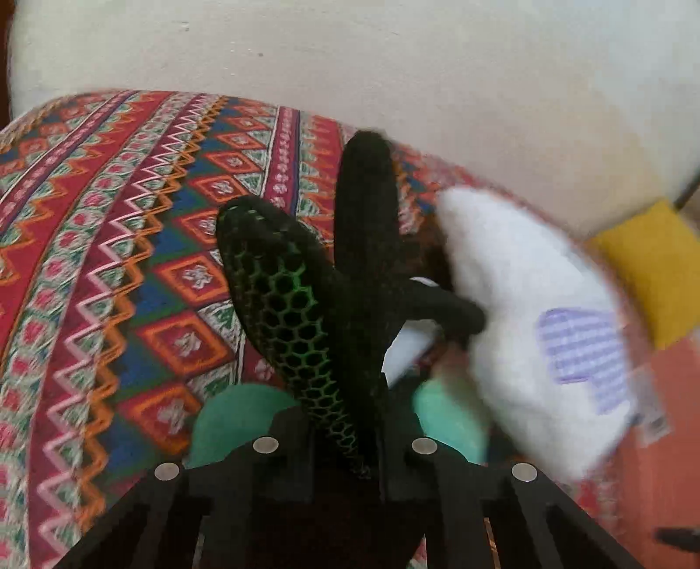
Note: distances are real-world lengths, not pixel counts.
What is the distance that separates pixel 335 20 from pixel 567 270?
0.39m

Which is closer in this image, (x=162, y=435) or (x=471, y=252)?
(x=162, y=435)

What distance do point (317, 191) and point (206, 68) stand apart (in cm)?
28.8

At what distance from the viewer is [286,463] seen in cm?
6.7

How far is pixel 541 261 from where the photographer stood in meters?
0.17

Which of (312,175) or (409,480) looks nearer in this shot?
(409,480)

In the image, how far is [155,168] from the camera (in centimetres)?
19.2

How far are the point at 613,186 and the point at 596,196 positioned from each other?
56 millimetres

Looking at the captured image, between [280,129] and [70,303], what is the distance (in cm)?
25.0

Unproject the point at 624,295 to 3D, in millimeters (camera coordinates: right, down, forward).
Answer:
(585, -12, 536)

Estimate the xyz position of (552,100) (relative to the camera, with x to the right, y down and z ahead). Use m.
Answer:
(0.336, -0.340, 0.406)

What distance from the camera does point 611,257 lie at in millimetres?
643

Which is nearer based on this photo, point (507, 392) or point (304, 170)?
point (507, 392)

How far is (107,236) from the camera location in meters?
0.15

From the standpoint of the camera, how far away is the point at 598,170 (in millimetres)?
530

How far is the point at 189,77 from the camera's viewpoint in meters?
0.33

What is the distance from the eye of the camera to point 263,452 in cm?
6.8
